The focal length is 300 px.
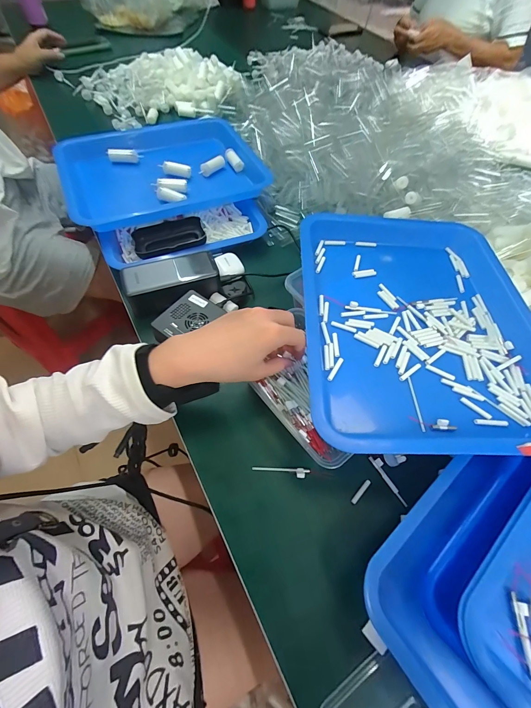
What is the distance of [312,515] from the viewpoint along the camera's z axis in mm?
311

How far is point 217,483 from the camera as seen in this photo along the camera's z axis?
0.32m

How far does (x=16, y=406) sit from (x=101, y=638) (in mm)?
234

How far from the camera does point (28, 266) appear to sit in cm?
70.4

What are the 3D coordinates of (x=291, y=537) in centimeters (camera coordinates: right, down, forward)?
(2.6, 18.5, 29.9)

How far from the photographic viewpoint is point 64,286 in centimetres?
75.8

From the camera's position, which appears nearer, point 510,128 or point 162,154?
point 162,154

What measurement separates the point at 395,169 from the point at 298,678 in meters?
0.68

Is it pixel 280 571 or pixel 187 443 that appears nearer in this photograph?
pixel 280 571

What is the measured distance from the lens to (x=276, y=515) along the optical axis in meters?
0.31

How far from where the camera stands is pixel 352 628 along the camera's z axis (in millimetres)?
267

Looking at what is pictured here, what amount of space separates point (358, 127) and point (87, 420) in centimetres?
63.6

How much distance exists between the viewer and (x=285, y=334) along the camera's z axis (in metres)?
0.28

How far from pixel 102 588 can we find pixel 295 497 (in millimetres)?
217

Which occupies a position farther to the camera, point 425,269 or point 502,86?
point 502,86

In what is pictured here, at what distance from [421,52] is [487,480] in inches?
53.58

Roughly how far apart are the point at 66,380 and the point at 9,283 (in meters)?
0.64

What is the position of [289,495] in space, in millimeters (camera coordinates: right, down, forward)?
(26, 152, 319)

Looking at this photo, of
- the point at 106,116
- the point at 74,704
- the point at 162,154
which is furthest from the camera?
the point at 106,116

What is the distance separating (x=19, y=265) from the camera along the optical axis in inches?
27.29

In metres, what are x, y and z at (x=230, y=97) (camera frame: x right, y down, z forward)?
(-0.088, -0.637, 0.735)

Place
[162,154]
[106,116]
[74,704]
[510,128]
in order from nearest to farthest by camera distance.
[74,704] → [162,154] → [510,128] → [106,116]

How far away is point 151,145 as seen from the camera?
1.894ft
